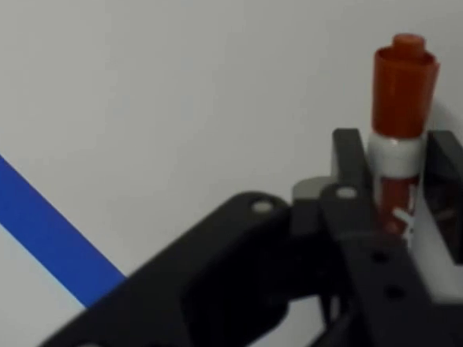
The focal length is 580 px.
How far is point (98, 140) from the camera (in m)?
0.229
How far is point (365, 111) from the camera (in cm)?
20.3
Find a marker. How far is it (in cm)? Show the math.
Pixel: (405, 67)
Edges: (371, 134), (423, 140)
Span in the image = √((423 − 371)² + (140 − 134)²) = 52 px
Real span ≈ 1.5 cm
Distance = focal length × real span ÷ span in the image = 580 × 1.5 ÷ 52 = 16.7 cm
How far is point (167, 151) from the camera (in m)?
0.222
